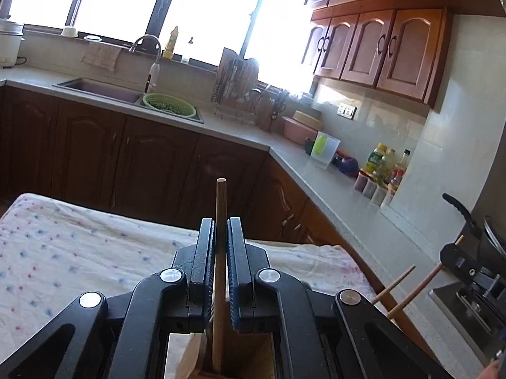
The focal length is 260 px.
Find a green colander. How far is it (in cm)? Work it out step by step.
Location: (162, 102)
Opposite edges: (143, 97), (195, 111)
Span in the image = sqrt((195 - 143)^2 + (111 - 97)^2) = 54 px
Physical span: about 30.2 cm
Depth = focal length * physical span / span in the image = 260 * 30.2 / 54 = 145.4 cm
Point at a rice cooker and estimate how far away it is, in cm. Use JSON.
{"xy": [6, 33], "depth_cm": 106.7}
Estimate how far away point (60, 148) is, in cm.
114.6
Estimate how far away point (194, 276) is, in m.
0.079
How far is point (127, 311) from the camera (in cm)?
6.0
